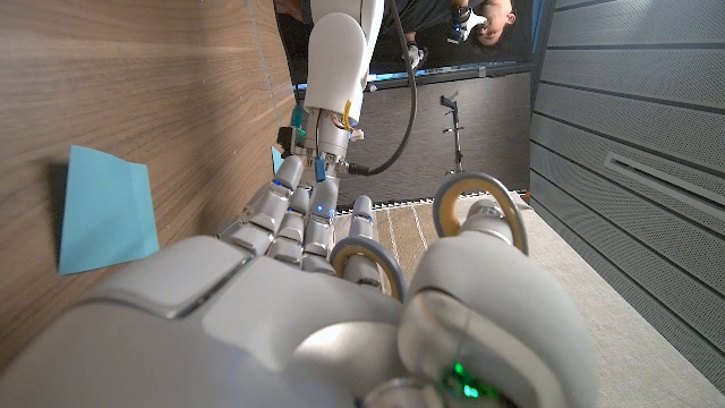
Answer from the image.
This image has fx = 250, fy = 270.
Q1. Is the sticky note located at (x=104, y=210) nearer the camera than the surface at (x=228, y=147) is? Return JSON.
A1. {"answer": true}

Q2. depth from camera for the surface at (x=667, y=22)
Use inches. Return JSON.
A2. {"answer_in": 43.7}

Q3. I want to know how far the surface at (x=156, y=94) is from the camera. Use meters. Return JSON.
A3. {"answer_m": 0.251}

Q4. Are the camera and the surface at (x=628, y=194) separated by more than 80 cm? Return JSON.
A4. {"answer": true}

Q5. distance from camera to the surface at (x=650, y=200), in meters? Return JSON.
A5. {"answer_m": 1.235}

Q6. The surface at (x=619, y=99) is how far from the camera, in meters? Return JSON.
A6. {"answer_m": 1.353}

